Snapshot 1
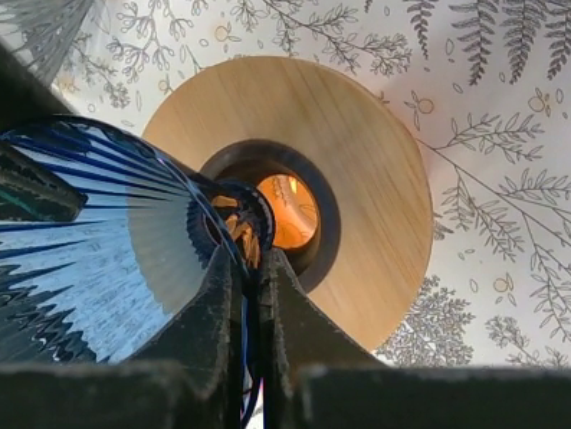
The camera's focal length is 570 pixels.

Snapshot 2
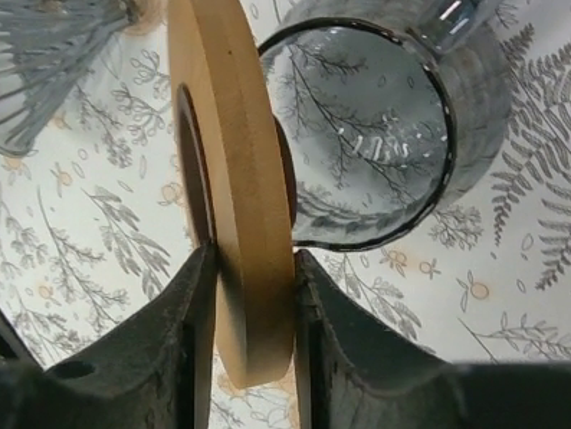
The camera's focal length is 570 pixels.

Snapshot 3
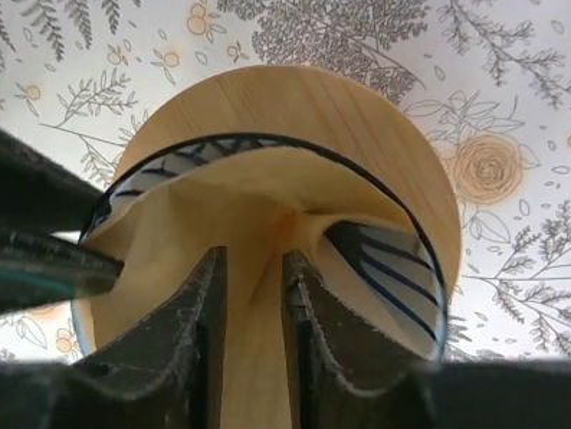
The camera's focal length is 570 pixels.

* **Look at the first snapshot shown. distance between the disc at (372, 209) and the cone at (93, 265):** 9.3 cm
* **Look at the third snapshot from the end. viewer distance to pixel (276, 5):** 33.5 cm
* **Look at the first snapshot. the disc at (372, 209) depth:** 19.0 cm
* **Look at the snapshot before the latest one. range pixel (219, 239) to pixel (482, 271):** 18.4 cm
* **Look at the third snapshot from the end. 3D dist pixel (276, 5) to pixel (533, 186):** 17.9 cm
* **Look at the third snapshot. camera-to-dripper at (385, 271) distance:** 14.5 cm
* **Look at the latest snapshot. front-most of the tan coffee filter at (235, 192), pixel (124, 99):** The tan coffee filter at (235, 192)
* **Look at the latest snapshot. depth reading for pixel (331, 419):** 7.2 cm
